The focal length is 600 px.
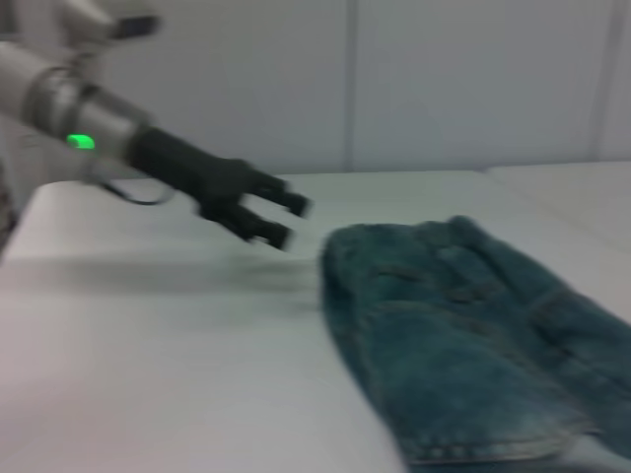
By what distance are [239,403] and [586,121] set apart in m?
0.736

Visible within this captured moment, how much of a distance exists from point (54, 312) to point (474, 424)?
0.326 metres

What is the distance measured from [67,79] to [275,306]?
0.790 ft

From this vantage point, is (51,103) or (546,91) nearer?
(51,103)

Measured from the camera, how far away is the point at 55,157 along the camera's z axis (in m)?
0.780

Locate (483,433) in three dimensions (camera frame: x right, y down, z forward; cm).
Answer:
(7.7, 9.3, 28.6)

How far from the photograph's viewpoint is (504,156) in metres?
0.888

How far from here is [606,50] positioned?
0.849 m

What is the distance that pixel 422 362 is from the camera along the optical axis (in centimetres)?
33.5

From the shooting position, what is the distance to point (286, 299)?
0.488m

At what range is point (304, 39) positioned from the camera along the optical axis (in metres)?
0.770

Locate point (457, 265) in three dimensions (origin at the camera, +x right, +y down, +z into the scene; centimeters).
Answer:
(10.4, 2.1, 45.5)

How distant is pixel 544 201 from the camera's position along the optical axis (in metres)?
0.748

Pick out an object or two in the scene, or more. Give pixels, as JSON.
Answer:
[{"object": "shorts", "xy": [473, 335]}]

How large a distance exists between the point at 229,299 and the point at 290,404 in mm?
144

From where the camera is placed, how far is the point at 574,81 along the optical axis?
859 mm

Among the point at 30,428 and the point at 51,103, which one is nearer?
the point at 30,428

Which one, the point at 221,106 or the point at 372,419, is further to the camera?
the point at 221,106
